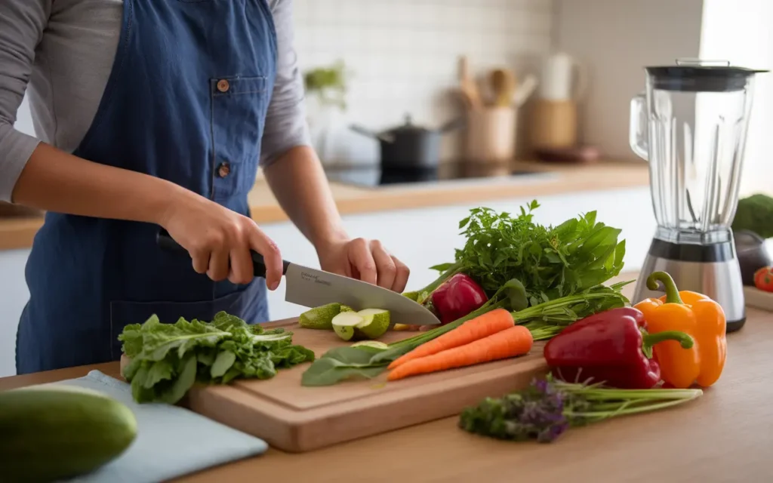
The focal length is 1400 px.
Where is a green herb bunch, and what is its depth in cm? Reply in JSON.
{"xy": [562, 410], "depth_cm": 134.8}
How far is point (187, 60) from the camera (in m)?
1.722
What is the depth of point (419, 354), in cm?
144.7
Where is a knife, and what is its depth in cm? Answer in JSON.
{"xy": [332, 289], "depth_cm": 160.9}
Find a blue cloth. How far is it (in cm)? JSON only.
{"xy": [165, 439], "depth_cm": 129.9}
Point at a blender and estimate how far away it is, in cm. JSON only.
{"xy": [695, 175], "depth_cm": 176.8}
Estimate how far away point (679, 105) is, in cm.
174.7
